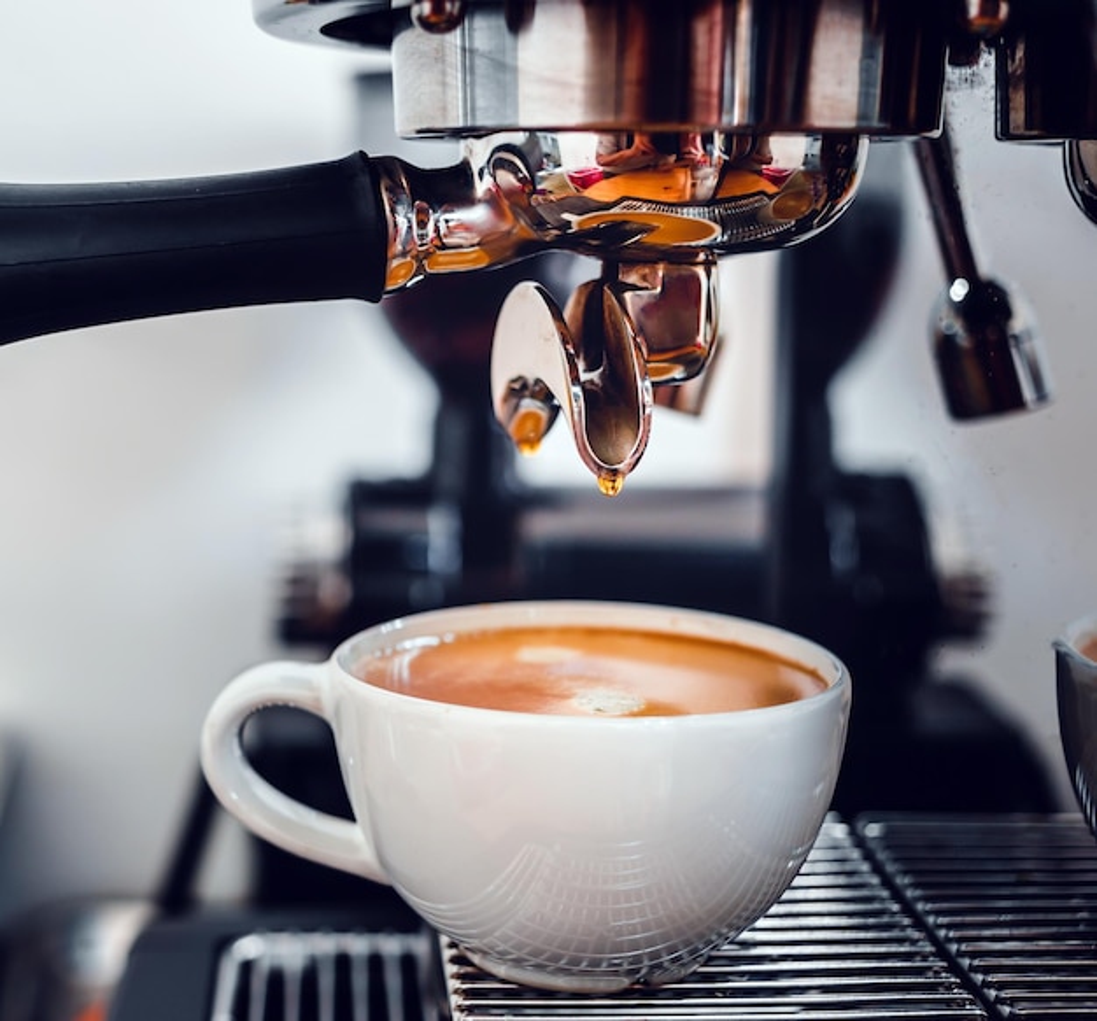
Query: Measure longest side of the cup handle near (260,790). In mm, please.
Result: 45
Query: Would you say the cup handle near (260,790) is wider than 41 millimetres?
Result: No
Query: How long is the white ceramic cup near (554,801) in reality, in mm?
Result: 103
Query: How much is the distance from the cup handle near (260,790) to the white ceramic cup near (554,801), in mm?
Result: 75
